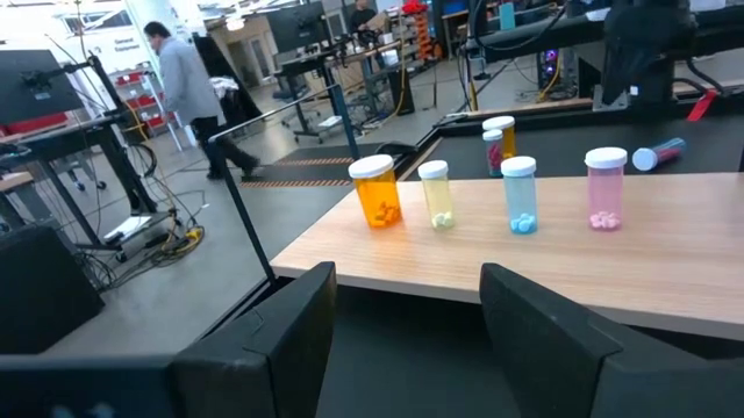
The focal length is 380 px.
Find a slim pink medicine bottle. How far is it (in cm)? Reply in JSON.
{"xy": [606, 160], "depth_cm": 26.8}
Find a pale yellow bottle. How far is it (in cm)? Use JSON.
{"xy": [433, 170], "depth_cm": 34.6}
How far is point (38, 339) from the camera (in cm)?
164.5
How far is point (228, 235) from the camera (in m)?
2.22
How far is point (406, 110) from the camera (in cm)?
349.0
